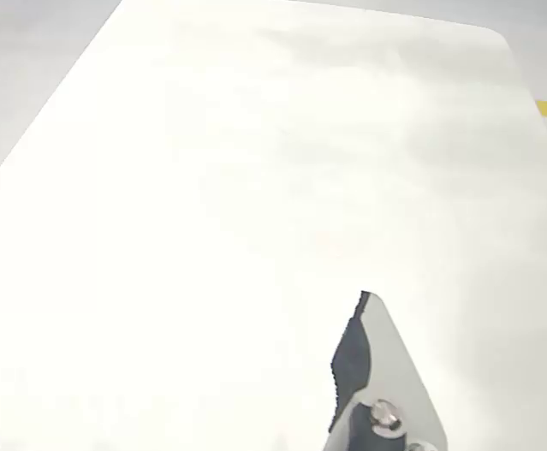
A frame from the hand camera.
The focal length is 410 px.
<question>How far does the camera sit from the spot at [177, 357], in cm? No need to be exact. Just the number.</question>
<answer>30</answer>
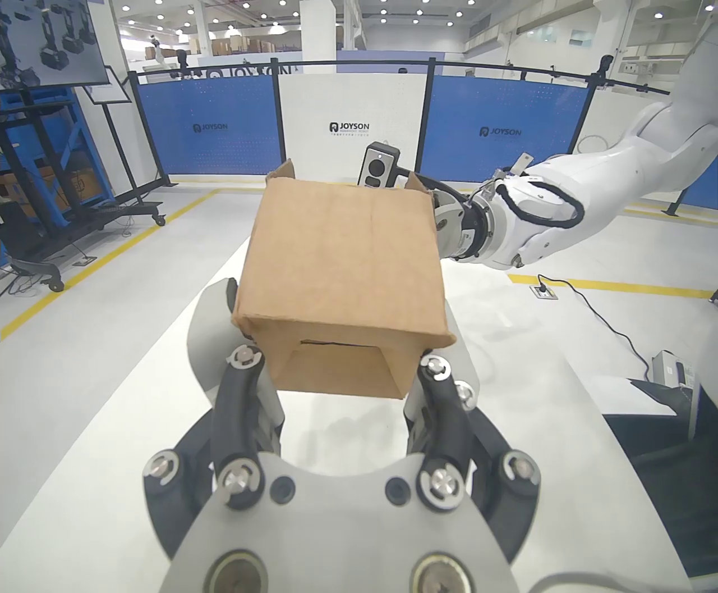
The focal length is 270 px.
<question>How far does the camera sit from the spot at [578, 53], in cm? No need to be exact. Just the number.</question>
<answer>355</answer>
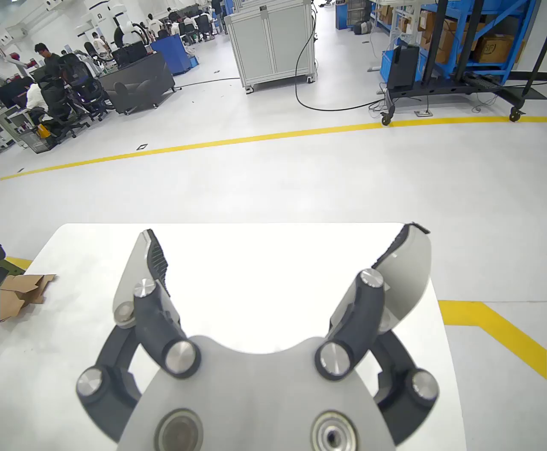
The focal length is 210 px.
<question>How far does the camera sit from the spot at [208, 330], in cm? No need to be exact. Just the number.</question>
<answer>36</answer>
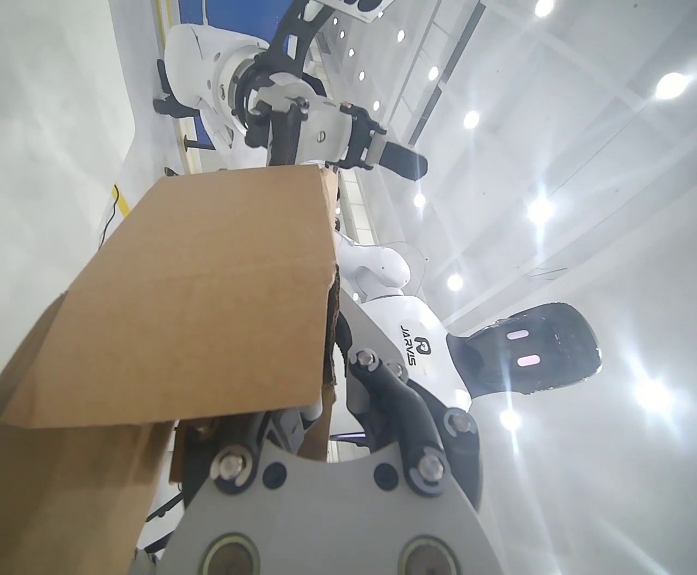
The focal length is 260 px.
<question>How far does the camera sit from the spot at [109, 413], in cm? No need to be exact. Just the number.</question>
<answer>5</answer>
